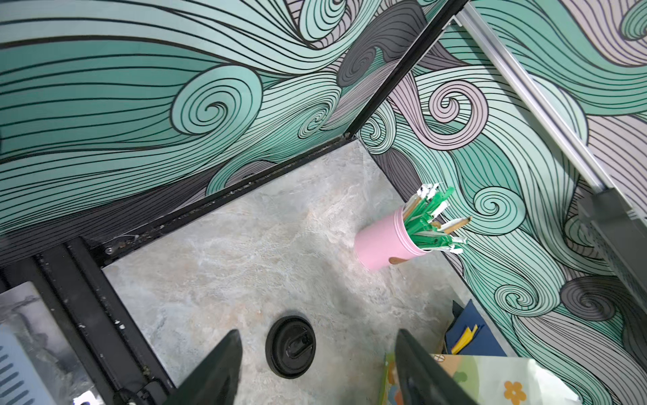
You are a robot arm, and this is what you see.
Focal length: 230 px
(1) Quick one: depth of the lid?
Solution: about 38.3 cm
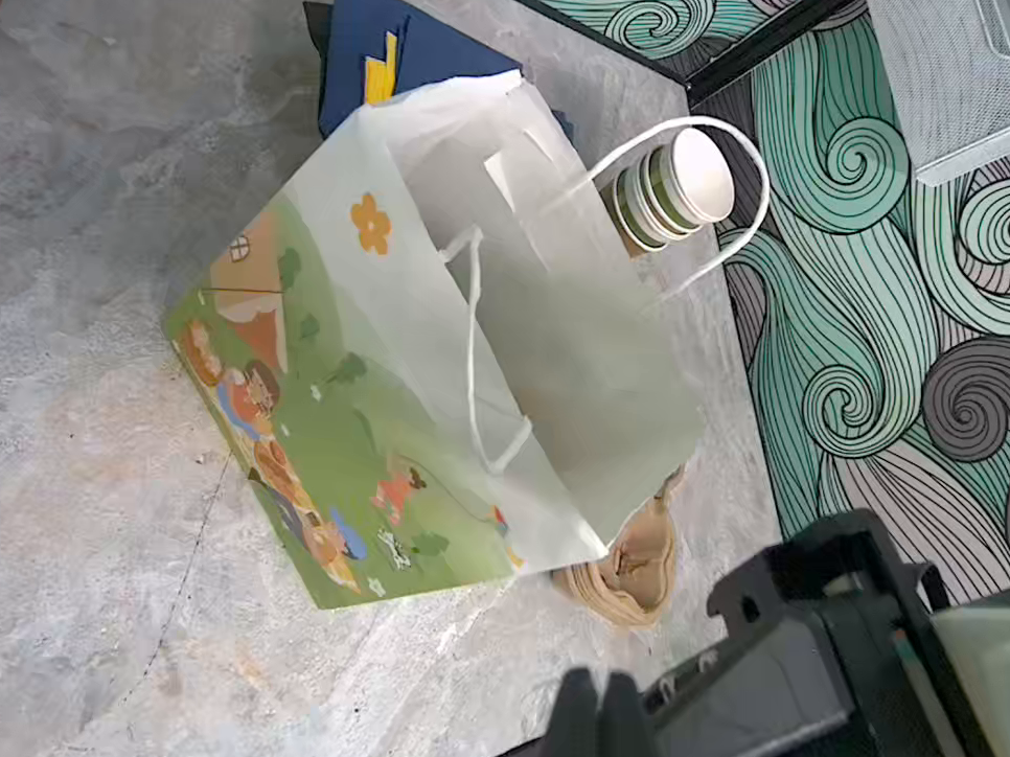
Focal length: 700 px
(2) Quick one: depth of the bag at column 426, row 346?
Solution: about 31.2 cm
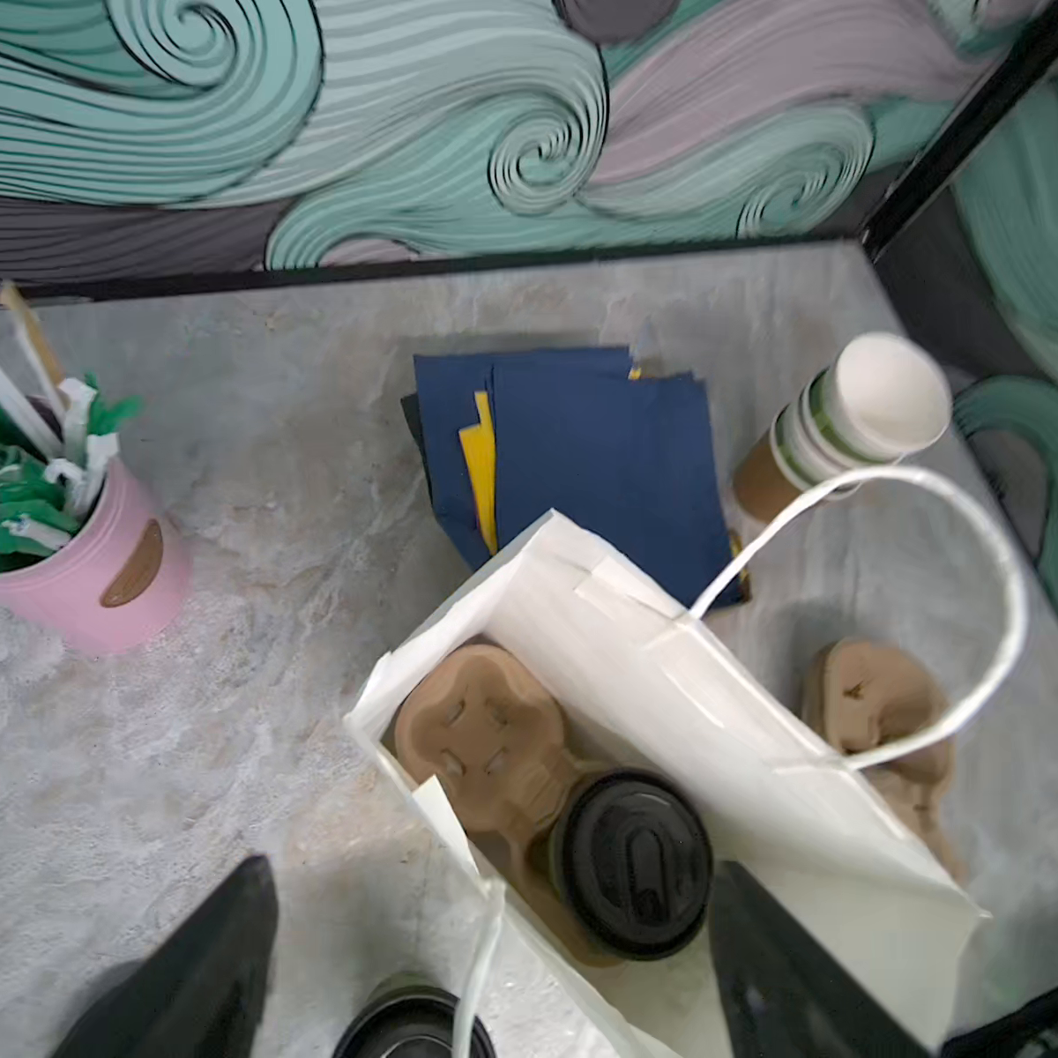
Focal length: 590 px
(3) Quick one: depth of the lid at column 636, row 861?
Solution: about 31.3 cm
